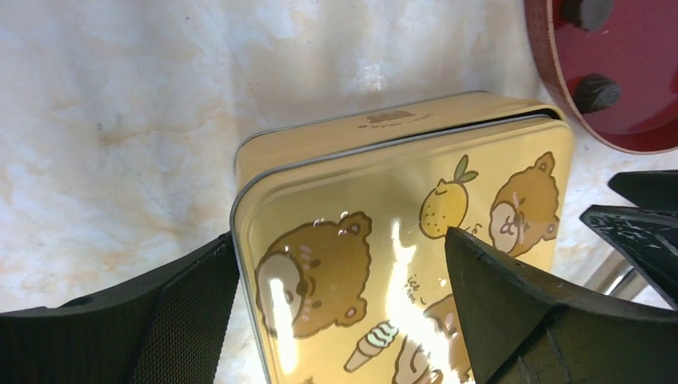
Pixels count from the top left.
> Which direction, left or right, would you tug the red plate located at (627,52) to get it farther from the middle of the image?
right
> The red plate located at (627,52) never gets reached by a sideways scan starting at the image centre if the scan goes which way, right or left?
left
